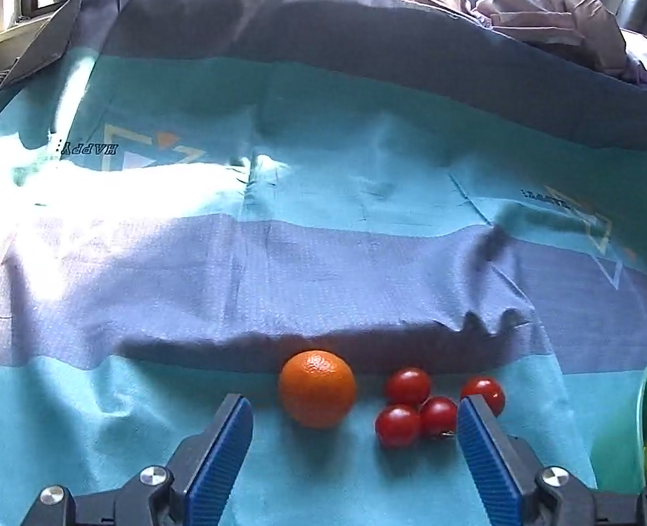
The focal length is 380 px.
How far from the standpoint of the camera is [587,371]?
261 millimetres

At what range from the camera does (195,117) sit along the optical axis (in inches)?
16.14

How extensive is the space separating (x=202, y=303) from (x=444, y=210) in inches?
10.32

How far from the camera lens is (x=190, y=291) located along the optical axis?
0.26 metres

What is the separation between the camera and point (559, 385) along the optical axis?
0.696ft

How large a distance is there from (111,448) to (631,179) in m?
0.74

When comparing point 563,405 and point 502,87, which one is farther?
point 502,87

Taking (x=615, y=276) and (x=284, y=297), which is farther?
(x=615, y=276)

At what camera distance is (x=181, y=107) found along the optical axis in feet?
1.34

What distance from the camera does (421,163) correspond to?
0.44m

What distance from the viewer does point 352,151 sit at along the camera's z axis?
417 millimetres

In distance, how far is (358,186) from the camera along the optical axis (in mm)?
387

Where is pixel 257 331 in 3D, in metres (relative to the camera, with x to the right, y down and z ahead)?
(-0.040, 0.040, 0.220)

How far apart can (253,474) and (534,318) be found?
0.23 m

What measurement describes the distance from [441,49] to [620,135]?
1.075 feet

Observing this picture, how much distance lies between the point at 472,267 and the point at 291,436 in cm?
19.4

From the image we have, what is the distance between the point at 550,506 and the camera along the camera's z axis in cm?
5.6

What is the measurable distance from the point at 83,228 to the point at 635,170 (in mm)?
767

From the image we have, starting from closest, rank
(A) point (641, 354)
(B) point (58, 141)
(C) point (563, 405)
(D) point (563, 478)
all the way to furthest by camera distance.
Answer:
(D) point (563, 478) < (C) point (563, 405) < (A) point (641, 354) < (B) point (58, 141)

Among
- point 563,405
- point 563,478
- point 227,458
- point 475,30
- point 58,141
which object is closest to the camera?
point 563,478

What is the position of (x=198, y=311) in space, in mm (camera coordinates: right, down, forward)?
(-85, 31, 243)

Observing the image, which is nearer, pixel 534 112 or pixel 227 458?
pixel 227 458

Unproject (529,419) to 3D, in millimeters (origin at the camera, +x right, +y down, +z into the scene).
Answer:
(137, 102, 208)
